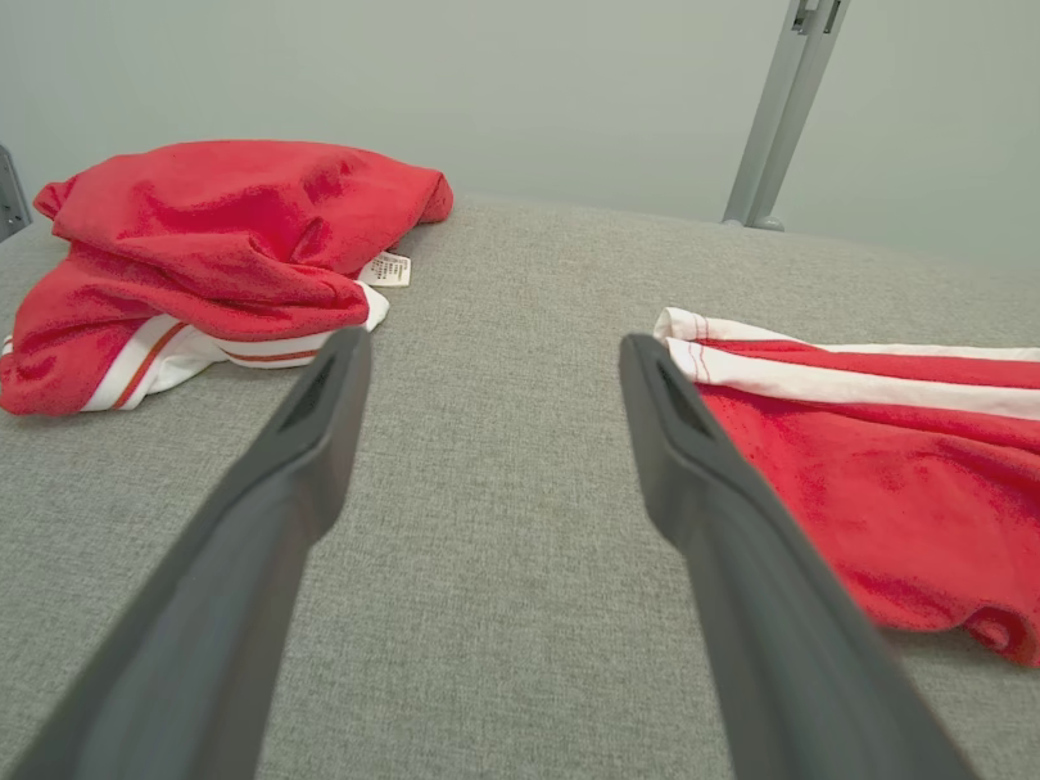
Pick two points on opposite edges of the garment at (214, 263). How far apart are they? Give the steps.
Real span ≈ 23.5 cm
Endpoints: (22, 302), (444, 218)
Span in pixels = sqrt((444 - 22)^2 + (302 - 218)^2) = 430 px
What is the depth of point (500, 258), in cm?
37.2
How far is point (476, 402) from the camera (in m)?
0.267
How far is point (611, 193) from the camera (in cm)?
76.6
